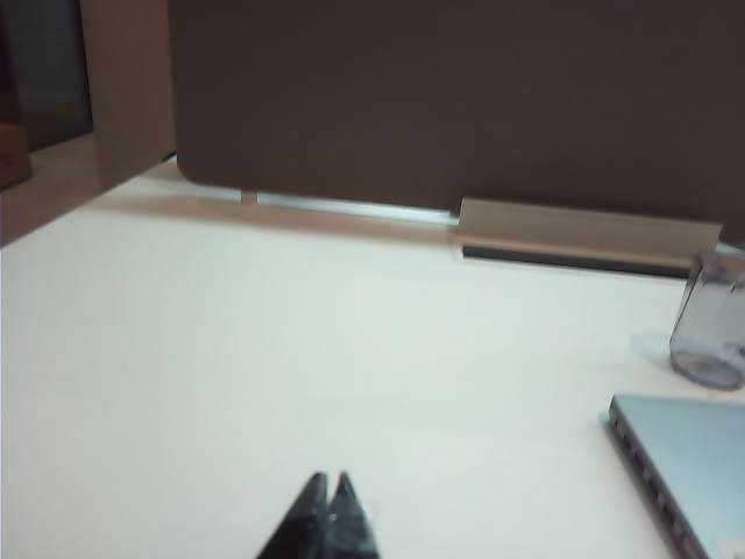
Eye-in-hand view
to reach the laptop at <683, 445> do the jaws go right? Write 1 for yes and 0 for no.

1

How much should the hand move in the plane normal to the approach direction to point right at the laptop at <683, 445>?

right: 20.6 centimetres, then down: 18.5 centimetres

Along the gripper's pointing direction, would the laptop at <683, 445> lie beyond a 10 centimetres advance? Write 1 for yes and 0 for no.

1

